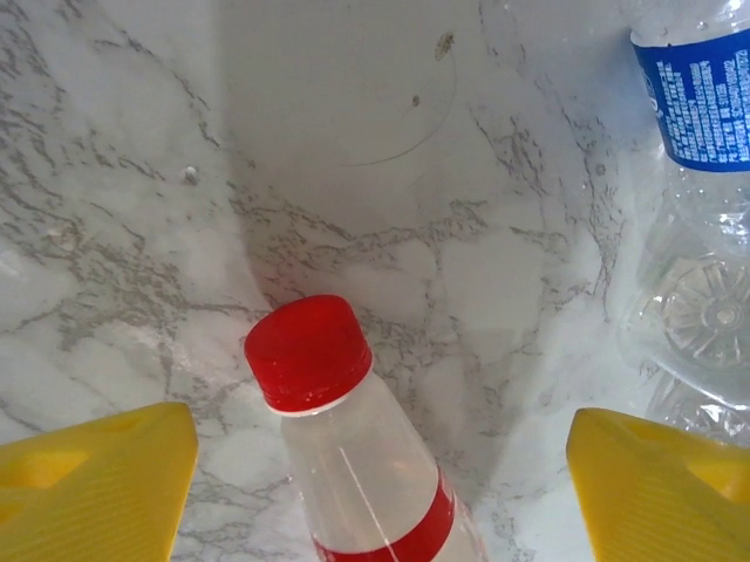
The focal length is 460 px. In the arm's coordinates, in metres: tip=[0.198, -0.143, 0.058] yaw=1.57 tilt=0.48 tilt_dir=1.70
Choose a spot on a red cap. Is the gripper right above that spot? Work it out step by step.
Red cap: pixel (307, 351)
Going straight down, the gripper lands at: (341, 370)
Error right in the picture ≈ -0.007 m
Error up in the picture ≈ 0.005 m
Picture right, in the arm's axes = (cos(yaw), sin(yaw)) = (cos(1.57), sin(1.57)) = (0.001, 1.000)
Picture up, in the arm's axes = (-sin(yaw), cos(yaw)) = (-1.000, 0.001)
Move = error right × picture right + error up × picture up = -0.007 × (0.001, 1.000) + 0.005 × (-1.000, 0.001) = (-0.005, -0.007) m
Target = tip + move = (0.198, -0.143) + (-0.005, -0.007) = (0.193, -0.150) m
Distance to move = √((-0.005)² + (-0.007)²) = 0.009 m
Lined up (within 0.02 m)? 0.009 < 0.02, so yes
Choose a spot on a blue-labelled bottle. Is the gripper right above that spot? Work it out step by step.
Blue-labelled bottle: pixel (697, 105)
Going straight down, the gripper lands at: (341, 370)
Error right in the picture ≈ 0.107 m
Error up in the picture ≈ 0.056 m
Picture right, in the arm's axes = (cos(yaw), sin(yaw)) = (cos(1.57), sin(1.57)) = (0.001, 1.000)
Picture up, in the arm's axes = (-sin(yaw), cos(yaw)) = (-1.000, 0.001)
Move = error right × picture right + error up × picture up = 0.107 × (0.001, 1.000) + 0.056 × (-1.000, 0.001) = (-0.056, 0.107) m
Target = tip + move = (0.198, -0.143) + (-0.056, 0.107) = (0.142, -0.036) m
Distance to move = √((-0.056)² + 0.107²) = 0.121 m
Lined up (within 0.02 m)? 0.121 ≥ 0.02, so no
